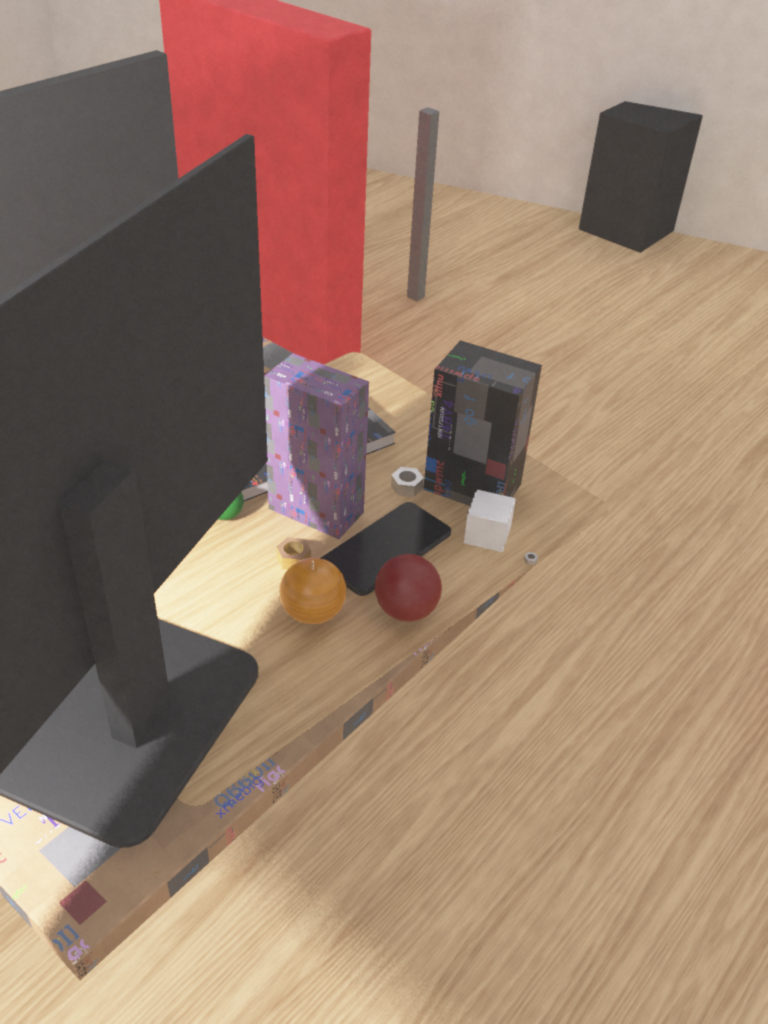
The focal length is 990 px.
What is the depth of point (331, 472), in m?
1.027
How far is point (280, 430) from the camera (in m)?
1.030
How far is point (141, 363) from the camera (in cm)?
73.5
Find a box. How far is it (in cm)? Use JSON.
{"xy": [479, 422], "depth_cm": 105.7}
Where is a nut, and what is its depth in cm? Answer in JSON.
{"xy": [407, 481], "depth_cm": 116.2}
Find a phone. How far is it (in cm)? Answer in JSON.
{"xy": [386, 544], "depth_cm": 106.9}
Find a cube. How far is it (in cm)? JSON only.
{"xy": [489, 520], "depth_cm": 105.5}
